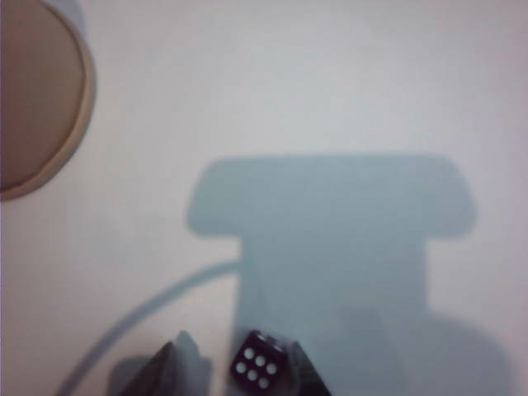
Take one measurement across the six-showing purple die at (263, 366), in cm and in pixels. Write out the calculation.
Real size ≈ 1.3 cm
Edge pixels: (237, 352), (279, 375)
Size in the image = √((279 − 237)² + (375 − 352)²) = 48 px
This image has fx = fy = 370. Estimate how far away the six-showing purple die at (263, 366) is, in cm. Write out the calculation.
Distance from the camera = focal length × real size / size in the image = 370 × 1.3 / 48 = 10.0 cm
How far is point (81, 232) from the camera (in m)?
0.12
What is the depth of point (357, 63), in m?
0.12
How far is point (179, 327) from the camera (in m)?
0.11
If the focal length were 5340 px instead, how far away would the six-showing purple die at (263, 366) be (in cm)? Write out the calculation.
Distance from the camera = focal length × real size / size in the image = 5340 × 1.3 / 48 = 144.6 cm
